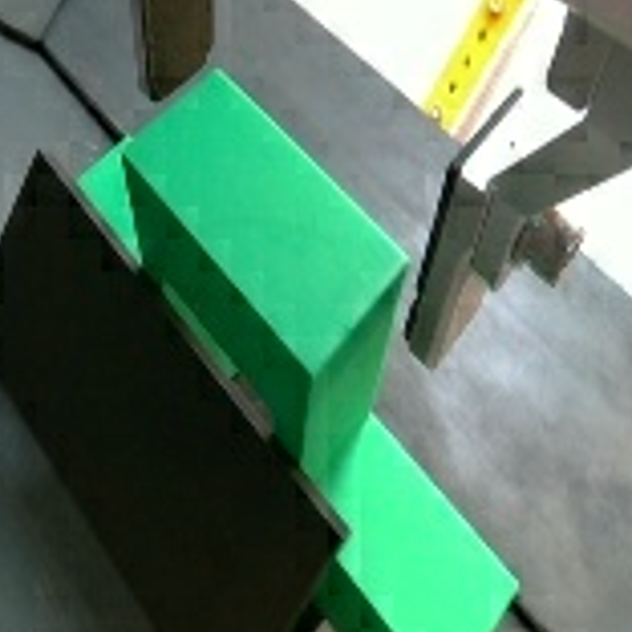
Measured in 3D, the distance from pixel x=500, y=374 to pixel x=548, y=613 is 10.9 cm.
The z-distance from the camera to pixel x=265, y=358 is 13.4 cm.
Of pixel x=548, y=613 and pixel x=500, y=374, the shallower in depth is pixel x=548, y=613.
